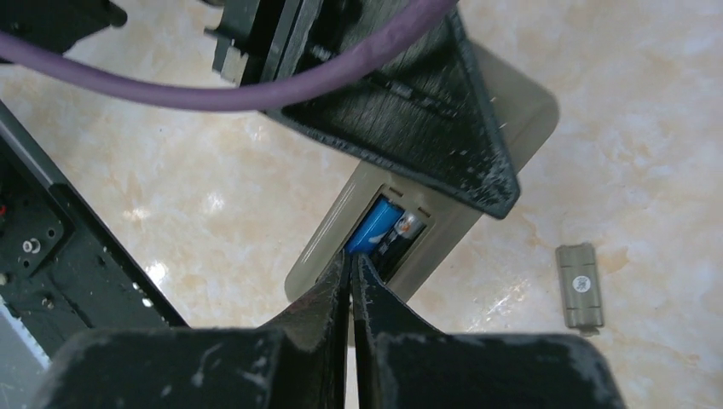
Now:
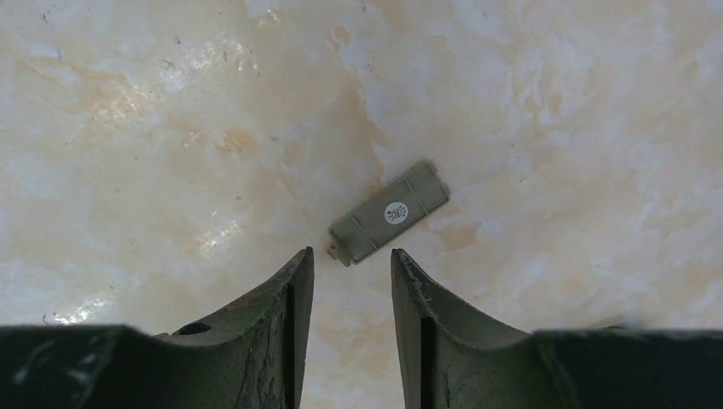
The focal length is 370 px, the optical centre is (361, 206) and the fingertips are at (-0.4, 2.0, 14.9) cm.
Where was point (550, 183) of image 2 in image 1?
[673, 203]
